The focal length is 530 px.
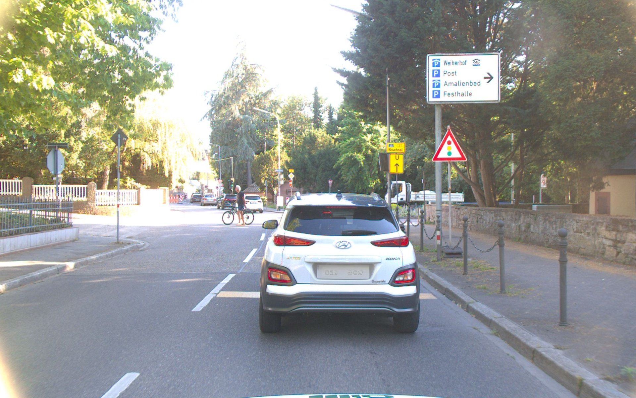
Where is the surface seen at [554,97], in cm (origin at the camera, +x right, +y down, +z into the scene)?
(554, -224, 1285)

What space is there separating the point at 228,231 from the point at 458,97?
11604mm

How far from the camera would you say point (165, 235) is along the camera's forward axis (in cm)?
2027

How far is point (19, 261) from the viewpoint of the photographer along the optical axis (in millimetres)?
11889

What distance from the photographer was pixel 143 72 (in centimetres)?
1783

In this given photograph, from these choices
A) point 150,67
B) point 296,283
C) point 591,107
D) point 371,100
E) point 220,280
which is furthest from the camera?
point 371,100

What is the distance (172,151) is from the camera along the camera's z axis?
31.4 metres

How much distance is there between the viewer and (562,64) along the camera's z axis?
12.6m

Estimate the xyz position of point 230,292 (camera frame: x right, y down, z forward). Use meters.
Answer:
(-1.47, 1.46, 8.52)

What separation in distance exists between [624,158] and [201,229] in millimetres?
15676

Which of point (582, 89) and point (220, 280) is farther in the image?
point (582, 89)

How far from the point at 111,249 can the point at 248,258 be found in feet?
14.1

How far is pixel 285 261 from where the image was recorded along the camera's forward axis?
5.48 m

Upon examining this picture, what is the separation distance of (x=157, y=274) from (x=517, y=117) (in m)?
13.2

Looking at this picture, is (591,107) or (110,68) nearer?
(591,107)

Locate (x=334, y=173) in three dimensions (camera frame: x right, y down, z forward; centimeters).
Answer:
(122, -242, 6015)

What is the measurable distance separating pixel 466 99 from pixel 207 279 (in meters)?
7.98

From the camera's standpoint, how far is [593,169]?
629 inches

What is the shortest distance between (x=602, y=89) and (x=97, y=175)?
104 ft

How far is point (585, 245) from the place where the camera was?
1199 cm

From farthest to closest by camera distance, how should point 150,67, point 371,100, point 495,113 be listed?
point 371,100 → point 495,113 → point 150,67

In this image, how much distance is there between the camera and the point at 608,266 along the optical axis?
1007cm

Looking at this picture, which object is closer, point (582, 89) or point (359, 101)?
point (582, 89)
